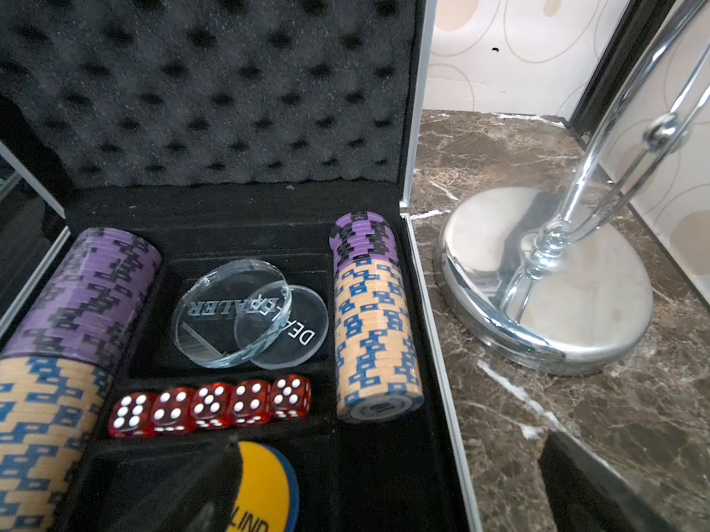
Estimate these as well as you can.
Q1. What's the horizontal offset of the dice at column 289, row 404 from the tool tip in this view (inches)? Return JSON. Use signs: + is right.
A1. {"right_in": -1.9}

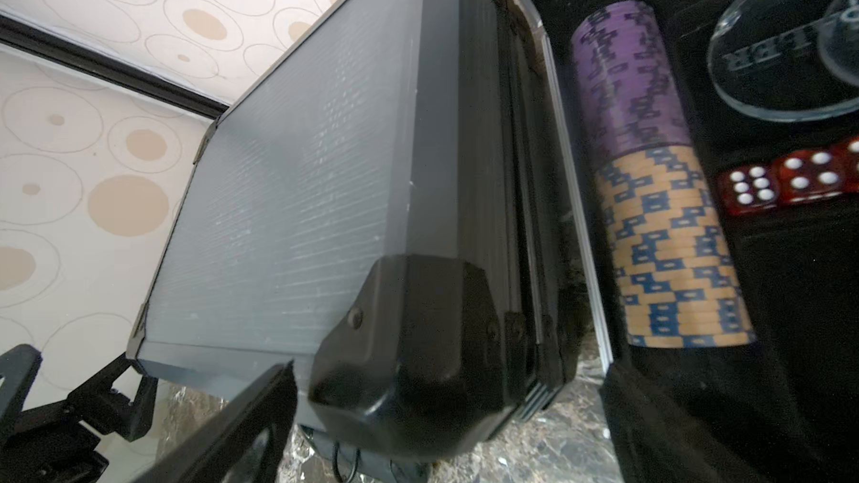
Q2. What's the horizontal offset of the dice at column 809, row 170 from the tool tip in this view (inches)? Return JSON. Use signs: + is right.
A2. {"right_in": 5.0}

